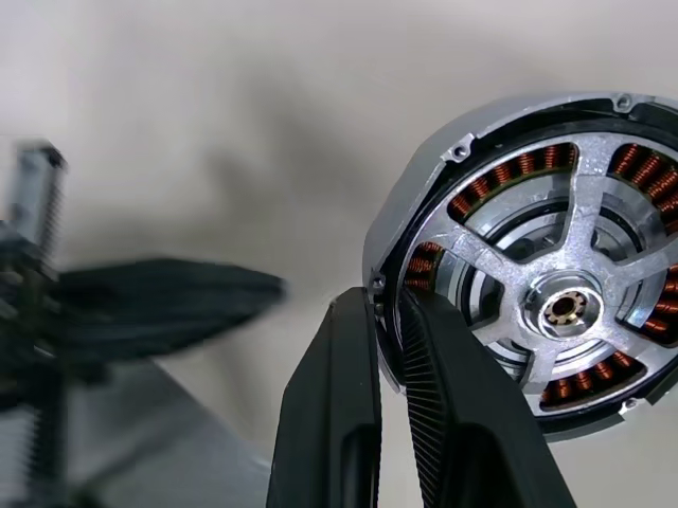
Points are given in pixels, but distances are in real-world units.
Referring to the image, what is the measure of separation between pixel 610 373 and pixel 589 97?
6.3 centimetres

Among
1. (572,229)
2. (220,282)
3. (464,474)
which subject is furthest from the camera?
(220,282)

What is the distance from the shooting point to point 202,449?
16.7 cm

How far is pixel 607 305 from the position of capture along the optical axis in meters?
0.091

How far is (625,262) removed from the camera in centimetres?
8.9

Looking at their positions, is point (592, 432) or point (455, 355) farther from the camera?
point (592, 432)

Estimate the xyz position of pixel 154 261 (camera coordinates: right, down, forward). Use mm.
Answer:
(-58, 3, 133)

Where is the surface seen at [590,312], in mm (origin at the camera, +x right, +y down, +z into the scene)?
(55, 13, 89)

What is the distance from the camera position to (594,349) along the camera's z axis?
95mm

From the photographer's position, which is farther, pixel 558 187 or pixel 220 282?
pixel 220 282

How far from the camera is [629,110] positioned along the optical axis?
0.262 ft

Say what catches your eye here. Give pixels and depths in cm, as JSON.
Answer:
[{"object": "spoked rotor", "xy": [567, 306], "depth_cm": 9.0}, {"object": "motor housing", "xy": [482, 185], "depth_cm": 8.6}]

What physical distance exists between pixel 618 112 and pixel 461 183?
33mm

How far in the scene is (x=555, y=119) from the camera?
0.083 meters

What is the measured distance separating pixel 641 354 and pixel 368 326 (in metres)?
0.067

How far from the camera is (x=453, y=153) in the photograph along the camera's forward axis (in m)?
0.082

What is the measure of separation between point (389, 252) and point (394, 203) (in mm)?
15

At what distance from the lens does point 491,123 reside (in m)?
0.081
